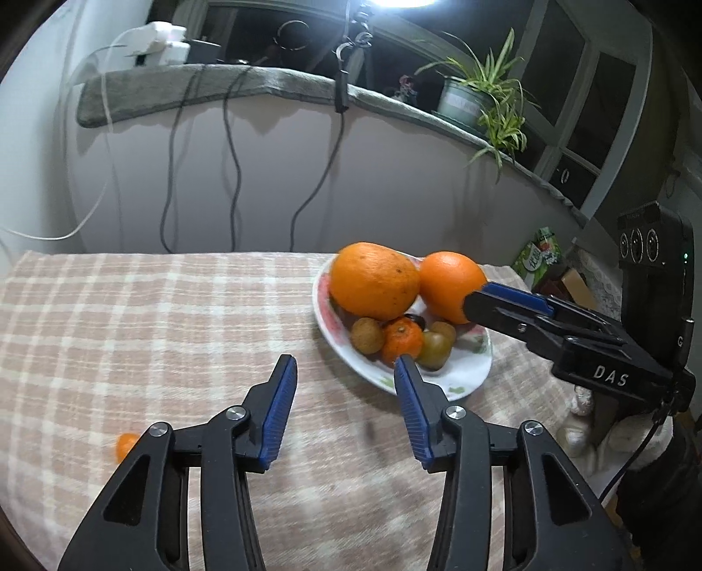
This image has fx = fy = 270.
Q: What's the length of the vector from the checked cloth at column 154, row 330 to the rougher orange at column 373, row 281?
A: 176 mm
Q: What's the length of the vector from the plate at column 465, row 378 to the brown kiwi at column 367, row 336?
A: 95 mm
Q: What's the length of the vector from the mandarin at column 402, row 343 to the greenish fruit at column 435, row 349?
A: 35 mm
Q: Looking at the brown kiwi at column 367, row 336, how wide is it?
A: 24 mm
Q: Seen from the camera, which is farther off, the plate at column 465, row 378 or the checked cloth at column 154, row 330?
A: the plate
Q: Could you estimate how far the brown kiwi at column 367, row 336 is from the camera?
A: 190 mm
